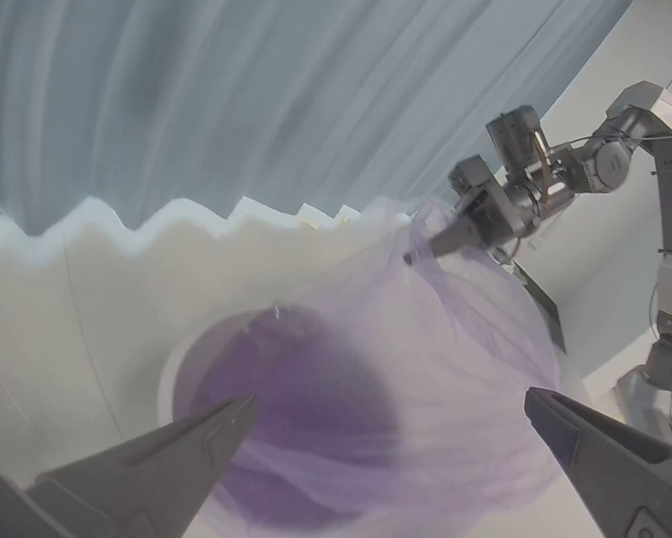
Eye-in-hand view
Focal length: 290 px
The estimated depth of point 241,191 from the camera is 0.669 m.
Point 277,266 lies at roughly 0.721 m from the camera.
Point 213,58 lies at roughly 0.404 m from the camera.
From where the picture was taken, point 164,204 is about 0.596 m away.
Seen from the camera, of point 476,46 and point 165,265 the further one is point 476,46.
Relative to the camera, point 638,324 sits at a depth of 0.752 m.
